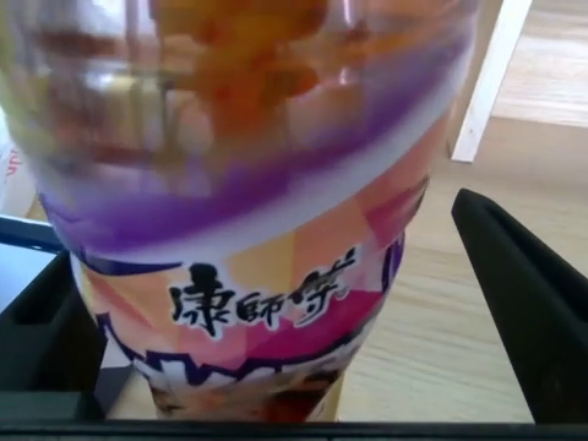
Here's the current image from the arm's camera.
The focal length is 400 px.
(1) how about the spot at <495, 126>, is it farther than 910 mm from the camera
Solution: no
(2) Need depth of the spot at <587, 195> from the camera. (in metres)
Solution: 0.311
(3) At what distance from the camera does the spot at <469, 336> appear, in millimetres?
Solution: 213
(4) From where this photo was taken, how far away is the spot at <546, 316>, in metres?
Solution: 0.083
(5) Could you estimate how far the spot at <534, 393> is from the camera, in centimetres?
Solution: 8.7
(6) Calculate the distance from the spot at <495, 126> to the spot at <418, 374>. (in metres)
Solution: 0.293
